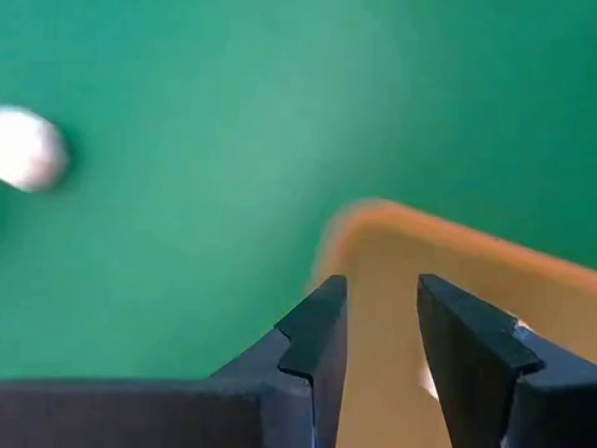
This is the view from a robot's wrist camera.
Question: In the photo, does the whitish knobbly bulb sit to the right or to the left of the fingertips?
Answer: left

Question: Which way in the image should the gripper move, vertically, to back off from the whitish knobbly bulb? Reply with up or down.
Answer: down

